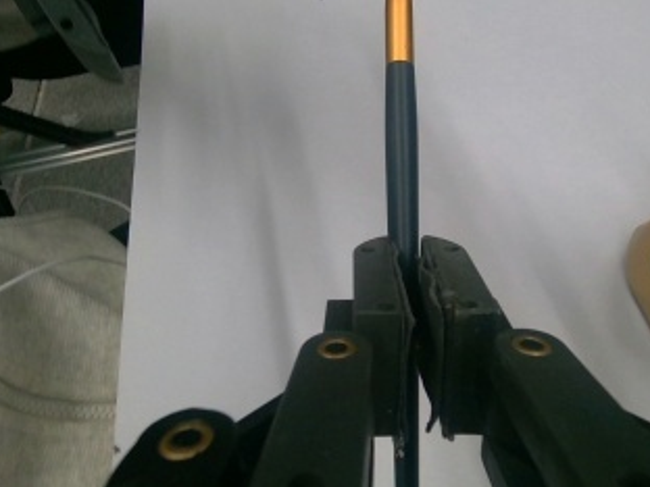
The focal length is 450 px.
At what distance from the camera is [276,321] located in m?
0.21

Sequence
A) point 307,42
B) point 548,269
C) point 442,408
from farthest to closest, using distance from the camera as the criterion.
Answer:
point 307,42 → point 548,269 → point 442,408

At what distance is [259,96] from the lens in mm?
304

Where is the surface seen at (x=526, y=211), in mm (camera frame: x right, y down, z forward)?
(104, -17, 226)

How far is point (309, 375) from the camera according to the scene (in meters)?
0.06

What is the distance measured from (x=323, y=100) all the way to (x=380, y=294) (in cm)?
23.9

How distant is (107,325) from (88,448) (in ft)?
0.21

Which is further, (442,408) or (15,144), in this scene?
(15,144)

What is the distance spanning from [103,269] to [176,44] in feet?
0.58

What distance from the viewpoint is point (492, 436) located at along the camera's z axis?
71mm

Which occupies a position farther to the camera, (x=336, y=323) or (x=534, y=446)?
(x=336, y=323)

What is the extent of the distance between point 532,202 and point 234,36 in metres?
0.25

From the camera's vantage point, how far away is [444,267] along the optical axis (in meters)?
0.09

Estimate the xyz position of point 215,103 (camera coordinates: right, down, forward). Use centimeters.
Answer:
(-7.1, -9.3, 30.7)

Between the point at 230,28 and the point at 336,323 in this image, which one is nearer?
the point at 336,323

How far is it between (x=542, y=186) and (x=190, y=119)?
0.22 metres

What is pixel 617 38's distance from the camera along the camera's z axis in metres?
0.29

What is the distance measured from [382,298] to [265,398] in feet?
0.45

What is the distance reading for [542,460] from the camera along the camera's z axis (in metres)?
0.05

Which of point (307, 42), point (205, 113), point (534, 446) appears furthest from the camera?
point (307, 42)

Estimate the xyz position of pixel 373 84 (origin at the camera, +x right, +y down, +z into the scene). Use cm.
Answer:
(3.3, -10.5, 29.6)

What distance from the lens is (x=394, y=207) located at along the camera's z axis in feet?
0.32

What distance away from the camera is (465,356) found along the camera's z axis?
0.07 m
